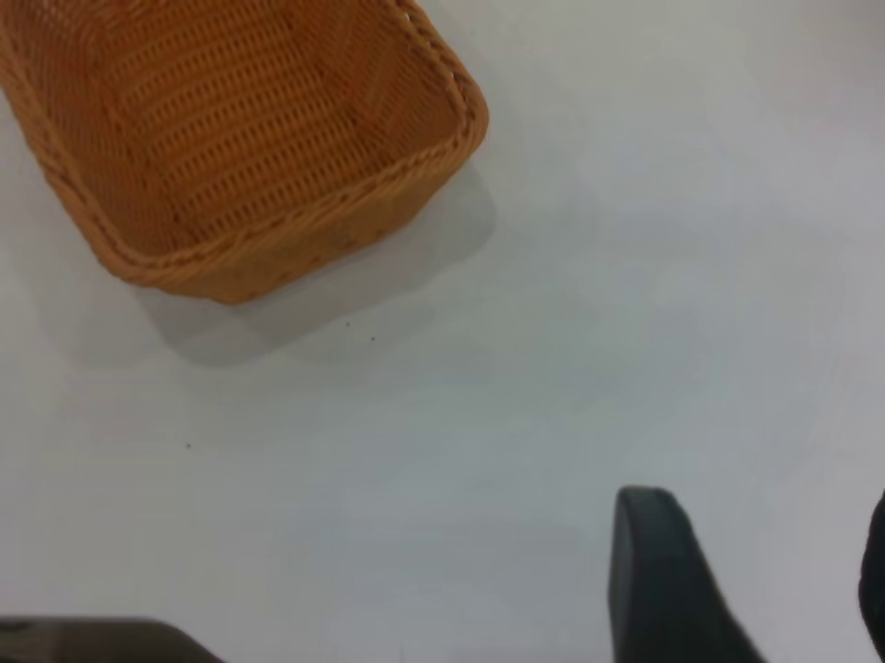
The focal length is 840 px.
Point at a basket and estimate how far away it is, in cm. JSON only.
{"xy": [235, 133], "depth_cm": 50.2}
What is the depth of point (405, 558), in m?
0.401
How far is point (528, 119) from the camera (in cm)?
51.3
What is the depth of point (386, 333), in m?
0.452
